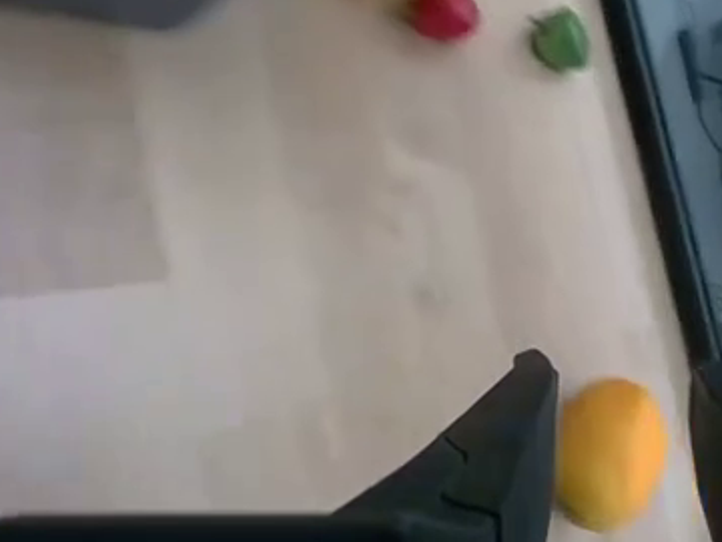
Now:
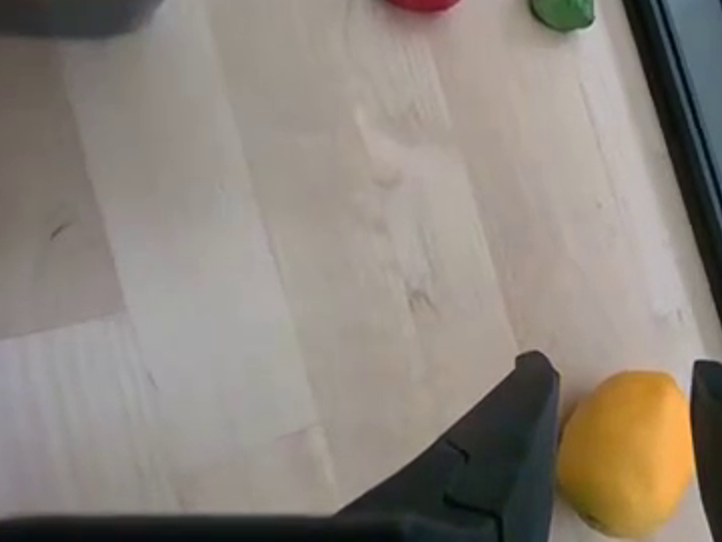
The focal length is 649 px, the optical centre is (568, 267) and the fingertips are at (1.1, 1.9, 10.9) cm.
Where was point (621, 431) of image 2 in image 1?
[601, 427]
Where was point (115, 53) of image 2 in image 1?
[173, 47]
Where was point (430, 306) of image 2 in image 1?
[433, 304]
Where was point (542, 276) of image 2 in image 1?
[532, 288]
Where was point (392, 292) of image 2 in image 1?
[401, 287]
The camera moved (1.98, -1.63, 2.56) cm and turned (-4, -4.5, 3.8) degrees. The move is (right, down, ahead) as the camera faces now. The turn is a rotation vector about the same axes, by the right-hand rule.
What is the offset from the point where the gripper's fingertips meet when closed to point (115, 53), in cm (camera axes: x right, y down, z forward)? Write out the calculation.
In image 1: (173, 47)
Lens distortion: small
Without the rotation = (173, 47) rotated by (4, 4.5, -3.8) degrees = (217, 31)
Disparity in x = 217 - 115 = 102 px
Pixels from centre = 217 - 568 = -351 px
Depth = (focal length * move right - pixels from centre * move ahead) / disparity = (649 * 1.98 - (-351) * 2.56) / 102 = (1285.02 - (-898.56)) / 102 = 2183.58 / 102 = 21.4 cm
Right of the camera: about -15.1 cm
Down from the camera: about -7.2 cm
From the fingertips = (right, down, depth) - fingertips = (-15.1, -7.2, 21.4) - (1.1, 1.9, 10.9) = (-16.2, -9.1, 10.5) cm
Between the fingers? no
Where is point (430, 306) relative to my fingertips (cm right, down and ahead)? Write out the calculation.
In image 1: (433, 304)
Lens distortion: small
Without the rotation = (433, 304) rotated by (4, 4.5, -3.8) degrees = (487, 266)
Disparity in x = 487 - 430 = 57 px
Pixels from centre = 487 - 568 = -81 px
Depth = (focal length * move right - pixels from centre * move ahead) / disparity = (649 * 1.98 - (-81) * 2.56) / 57 = (1285.02 - (-207.36)) / 57 = 1492.38 / 57 = 26.2 cm
Right of the camera = (x - centre x) * depth / focal length = (430 - 568) * 26.2 / 649 = -5.6 cm
Down from the camera = (y - centre y) * depth / focal length = (306 - 267) * 26.2 / 649 = 1.6 cm
From the fingertips = (right, down, depth) - fingertips = (-5.6, 1.6, 26.2) - (1.1, 1.9, 10.9) = (-6.7, -0.3, 15.3) cm
Between the fingers? no
